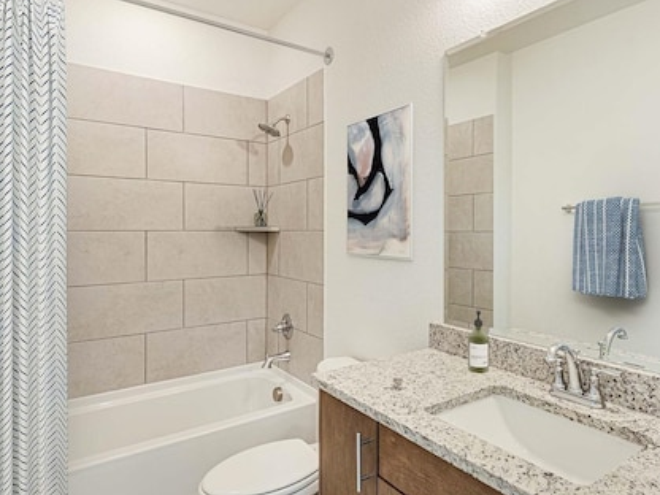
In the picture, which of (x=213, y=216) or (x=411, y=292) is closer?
(x=411, y=292)

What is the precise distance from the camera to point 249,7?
105 inches

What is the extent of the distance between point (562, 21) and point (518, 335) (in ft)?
3.16

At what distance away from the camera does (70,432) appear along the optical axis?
2.44m

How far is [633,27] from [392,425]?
119 cm

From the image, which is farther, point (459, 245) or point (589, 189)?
point (459, 245)

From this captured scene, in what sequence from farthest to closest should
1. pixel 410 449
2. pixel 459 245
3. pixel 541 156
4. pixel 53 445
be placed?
pixel 53 445 > pixel 459 245 > pixel 541 156 > pixel 410 449

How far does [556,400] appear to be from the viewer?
109 centimetres

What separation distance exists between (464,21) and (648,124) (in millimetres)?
758

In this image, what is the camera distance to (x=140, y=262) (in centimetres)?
265

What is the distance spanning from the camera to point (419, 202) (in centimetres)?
168

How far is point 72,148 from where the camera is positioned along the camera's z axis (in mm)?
2484

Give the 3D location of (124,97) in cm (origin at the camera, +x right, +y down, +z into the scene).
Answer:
(-111, -84, 258)

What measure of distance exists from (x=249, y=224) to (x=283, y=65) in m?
1.03

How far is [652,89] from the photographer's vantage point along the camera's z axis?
0.99 metres

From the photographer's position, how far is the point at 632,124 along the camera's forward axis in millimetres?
1034

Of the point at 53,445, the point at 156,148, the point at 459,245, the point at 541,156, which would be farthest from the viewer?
the point at 156,148

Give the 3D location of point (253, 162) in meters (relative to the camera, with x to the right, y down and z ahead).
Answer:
(-0.48, -0.57, 2.96)

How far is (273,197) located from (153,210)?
70 centimetres

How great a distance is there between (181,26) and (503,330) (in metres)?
2.52

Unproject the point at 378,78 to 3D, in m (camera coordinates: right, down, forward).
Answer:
(0.22, -0.75, 1.91)

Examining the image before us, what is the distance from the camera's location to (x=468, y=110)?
1466 millimetres
